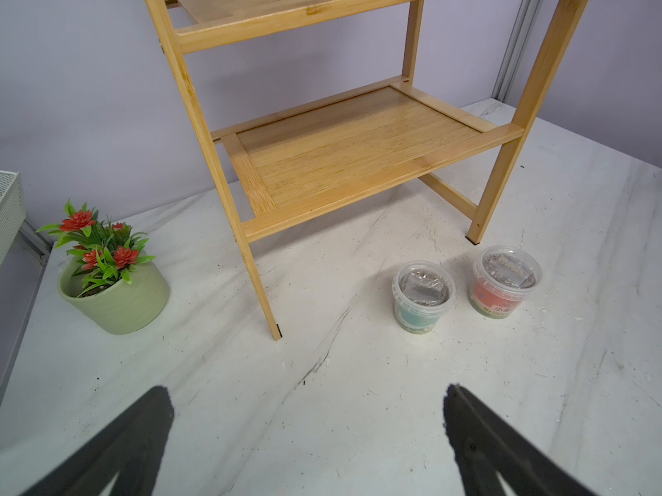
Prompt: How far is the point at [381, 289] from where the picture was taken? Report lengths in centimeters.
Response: 41.5 centimeters

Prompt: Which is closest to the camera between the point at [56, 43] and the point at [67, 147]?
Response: the point at [56, 43]

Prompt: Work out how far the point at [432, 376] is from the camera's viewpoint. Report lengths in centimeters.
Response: 33.4 centimeters

